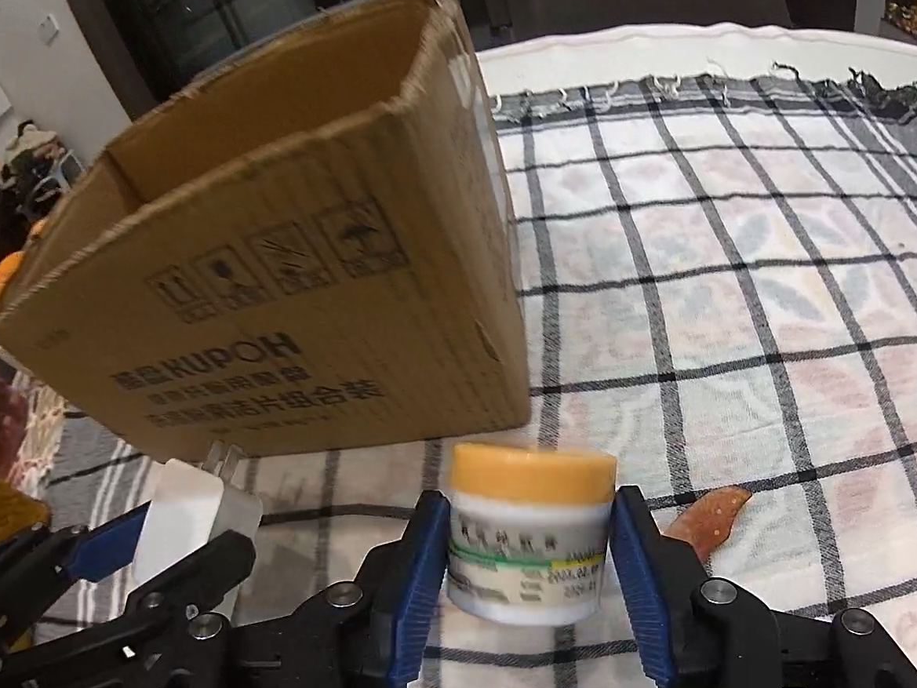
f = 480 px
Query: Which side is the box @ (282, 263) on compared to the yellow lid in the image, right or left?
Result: Left.
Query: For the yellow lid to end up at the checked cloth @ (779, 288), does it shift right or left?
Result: Right.
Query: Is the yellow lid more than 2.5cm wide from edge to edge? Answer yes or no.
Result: No.
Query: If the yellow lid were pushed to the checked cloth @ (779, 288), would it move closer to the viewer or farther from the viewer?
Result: Farther.
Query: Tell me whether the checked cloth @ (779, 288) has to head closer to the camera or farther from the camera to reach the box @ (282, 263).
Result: Closer.
